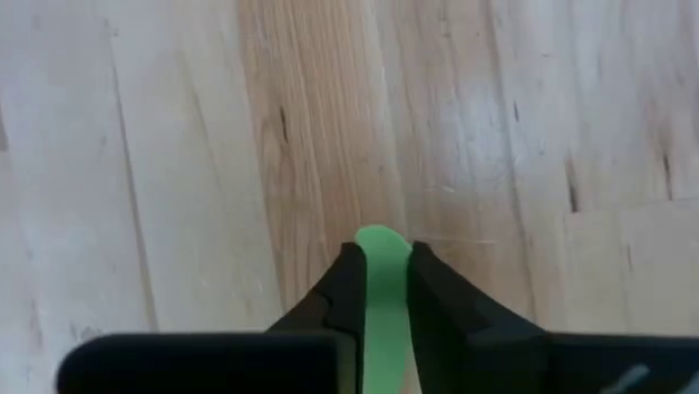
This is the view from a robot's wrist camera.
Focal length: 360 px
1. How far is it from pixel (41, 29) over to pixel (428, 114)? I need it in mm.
100 millimeters.
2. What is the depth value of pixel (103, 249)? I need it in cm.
9.7 centimeters.
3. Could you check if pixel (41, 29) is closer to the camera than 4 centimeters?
No.
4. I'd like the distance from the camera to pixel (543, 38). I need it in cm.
8.4 centimeters.
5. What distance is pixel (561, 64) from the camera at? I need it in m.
0.084 meters.
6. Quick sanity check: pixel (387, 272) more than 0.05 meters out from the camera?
Yes.
